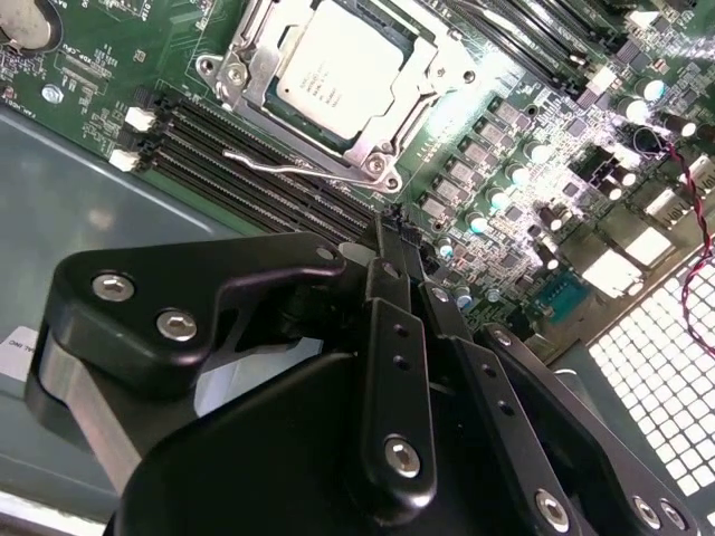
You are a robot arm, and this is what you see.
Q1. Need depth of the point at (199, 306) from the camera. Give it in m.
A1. 0.076 m

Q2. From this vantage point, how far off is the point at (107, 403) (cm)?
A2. 6.5 cm

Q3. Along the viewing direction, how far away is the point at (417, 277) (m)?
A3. 0.131 m

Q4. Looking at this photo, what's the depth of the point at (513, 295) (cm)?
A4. 23.9 cm

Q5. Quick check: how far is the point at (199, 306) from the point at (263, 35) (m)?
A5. 0.137 m

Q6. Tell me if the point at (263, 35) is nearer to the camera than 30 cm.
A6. Yes

